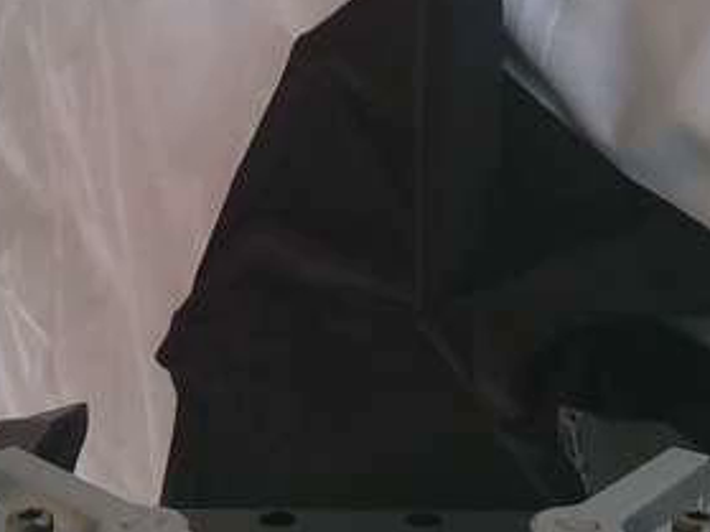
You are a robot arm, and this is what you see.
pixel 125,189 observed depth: 0.624 meters
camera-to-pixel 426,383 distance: 0.335 meters
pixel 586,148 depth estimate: 0.311 meters
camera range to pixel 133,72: 0.629 meters
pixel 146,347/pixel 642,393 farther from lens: pixel 146,347
